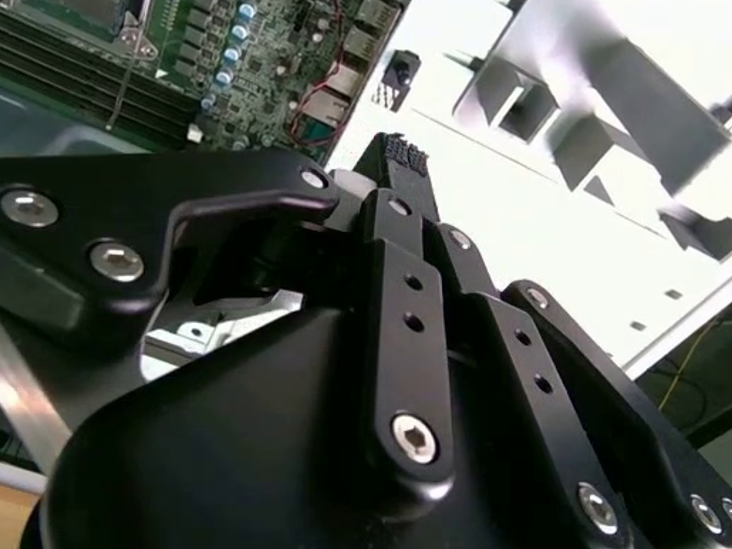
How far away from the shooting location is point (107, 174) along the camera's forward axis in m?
0.086

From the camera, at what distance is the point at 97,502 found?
0.054 metres

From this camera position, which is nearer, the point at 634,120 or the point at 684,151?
the point at 684,151

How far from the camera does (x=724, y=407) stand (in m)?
1.769

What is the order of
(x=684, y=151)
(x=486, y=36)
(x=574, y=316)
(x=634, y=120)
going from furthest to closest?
1. (x=574, y=316)
2. (x=486, y=36)
3. (x=634, y=120)
4. (x=684, y=151)

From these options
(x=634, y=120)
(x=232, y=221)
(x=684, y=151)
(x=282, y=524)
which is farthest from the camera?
(x=634, y=120)

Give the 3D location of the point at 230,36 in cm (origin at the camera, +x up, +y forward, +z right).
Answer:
(13.4, 31.5, -7.6)

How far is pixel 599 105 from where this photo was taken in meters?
0.353

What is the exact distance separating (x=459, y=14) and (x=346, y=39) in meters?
0.071

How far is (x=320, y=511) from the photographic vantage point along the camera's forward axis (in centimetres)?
6.4

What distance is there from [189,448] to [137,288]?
22 mm

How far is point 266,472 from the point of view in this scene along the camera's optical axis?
0.210 feet

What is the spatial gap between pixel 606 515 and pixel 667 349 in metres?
0.476

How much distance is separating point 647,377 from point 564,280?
1430 millimetres

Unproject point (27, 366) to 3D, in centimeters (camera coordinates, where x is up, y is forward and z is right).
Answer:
(-1.1, 6.8, -4.2)

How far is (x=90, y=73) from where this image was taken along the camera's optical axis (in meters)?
0.329

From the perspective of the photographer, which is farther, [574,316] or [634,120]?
[574,316]

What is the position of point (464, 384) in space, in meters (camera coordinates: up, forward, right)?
(-0.019, 0.099, 0.017)

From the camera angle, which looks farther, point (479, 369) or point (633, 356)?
point (633, 356)

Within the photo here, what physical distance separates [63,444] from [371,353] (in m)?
0.041

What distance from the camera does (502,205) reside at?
0.405 meters

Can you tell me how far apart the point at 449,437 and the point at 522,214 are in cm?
35.7

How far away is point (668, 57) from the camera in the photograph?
0.333 m
